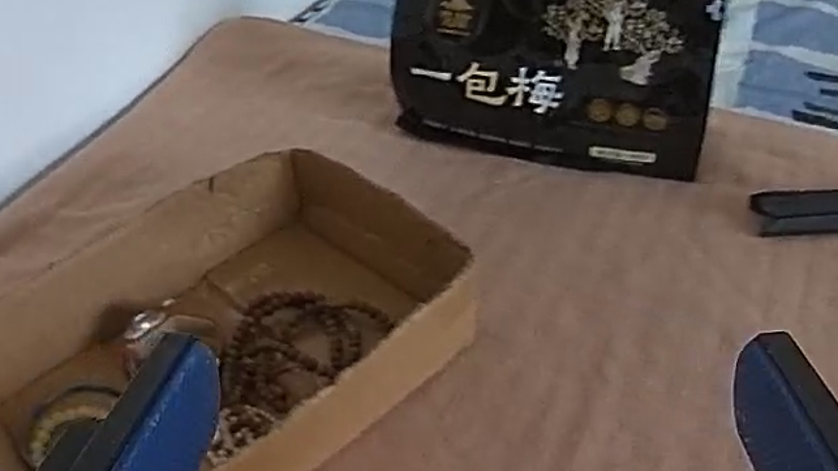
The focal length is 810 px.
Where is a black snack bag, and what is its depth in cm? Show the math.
Pixel: (518, 52)
Opposite edges: (392, 31), (711, 82)
Size in pixels = sqrt((711 - 392)**2 + (82 - 31)**2) = 323 px
Actual size ~ 23.0 cm
Depth = focal length * actual size / size in pixels = 810 * 23.0 / 323 = 57.7 cm
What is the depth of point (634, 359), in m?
0.43
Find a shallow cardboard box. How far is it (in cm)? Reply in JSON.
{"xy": [293, 217], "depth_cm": 51.7}
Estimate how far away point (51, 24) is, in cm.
56.5
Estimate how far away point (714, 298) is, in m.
0.47
